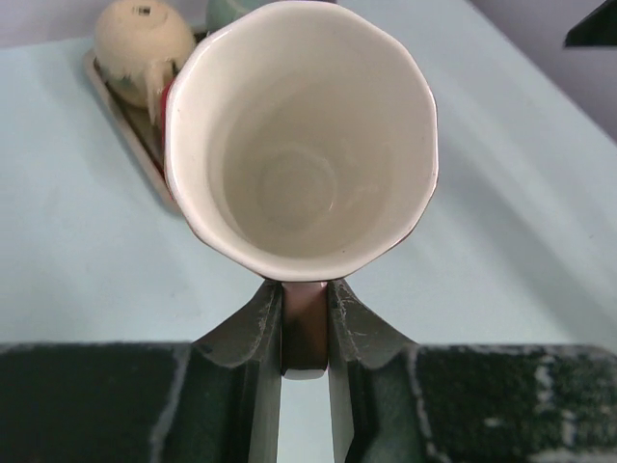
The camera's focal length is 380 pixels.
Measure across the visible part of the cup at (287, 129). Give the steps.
Real span ≈ 8.4 cm
Edges: (196, 49), (407, 235)
Apparent span = √((407 − 196)² + (235 − 49)²) = 281 px
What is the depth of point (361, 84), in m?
0.13
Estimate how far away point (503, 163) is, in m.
0.55
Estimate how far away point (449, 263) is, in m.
0.44
